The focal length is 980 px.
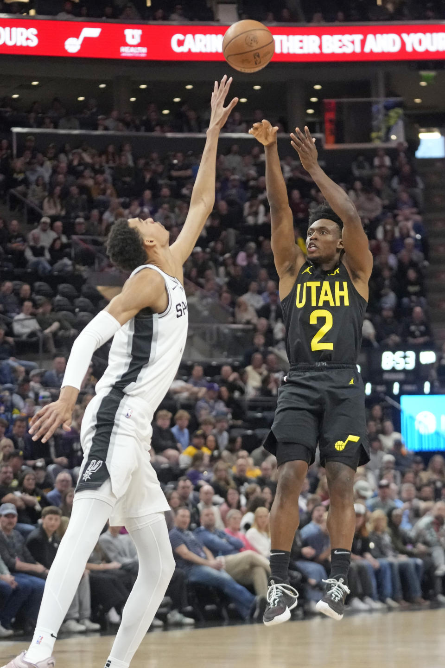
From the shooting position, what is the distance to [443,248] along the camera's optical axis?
21672 mm

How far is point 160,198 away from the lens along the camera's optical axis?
731 inches

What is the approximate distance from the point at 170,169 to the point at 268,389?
698 centimetres

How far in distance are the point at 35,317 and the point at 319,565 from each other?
530 cm

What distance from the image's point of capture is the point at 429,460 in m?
15.2

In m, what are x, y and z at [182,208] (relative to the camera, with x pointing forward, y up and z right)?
(18.20, 2.31, -0.74)

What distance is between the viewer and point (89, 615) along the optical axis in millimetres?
9656

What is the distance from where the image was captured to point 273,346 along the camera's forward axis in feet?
51.8

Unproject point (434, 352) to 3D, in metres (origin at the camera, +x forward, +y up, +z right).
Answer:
(15.88, -0.30, 3.41)

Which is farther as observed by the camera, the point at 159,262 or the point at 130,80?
the point at 130,80

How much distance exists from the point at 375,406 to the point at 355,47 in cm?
951

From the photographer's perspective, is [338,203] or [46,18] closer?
[338,203]

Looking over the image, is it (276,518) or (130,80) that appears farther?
(130,80)

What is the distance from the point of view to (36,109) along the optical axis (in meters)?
20.7

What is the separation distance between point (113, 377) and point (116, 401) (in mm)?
152

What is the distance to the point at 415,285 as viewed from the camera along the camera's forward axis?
18.4 meters

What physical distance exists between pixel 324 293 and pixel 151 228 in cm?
104

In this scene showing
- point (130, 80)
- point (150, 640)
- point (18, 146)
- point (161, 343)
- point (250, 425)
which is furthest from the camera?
point (130, 80)

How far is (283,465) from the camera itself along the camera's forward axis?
5.35m

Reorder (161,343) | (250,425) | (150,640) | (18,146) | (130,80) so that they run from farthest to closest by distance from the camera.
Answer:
(130,80), (18,146), (250,425), (150,640), (161,343)

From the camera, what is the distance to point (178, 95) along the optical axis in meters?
24.9

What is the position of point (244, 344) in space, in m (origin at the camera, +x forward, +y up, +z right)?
(15.19, -0.16, 0.34)

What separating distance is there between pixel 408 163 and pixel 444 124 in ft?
20.8
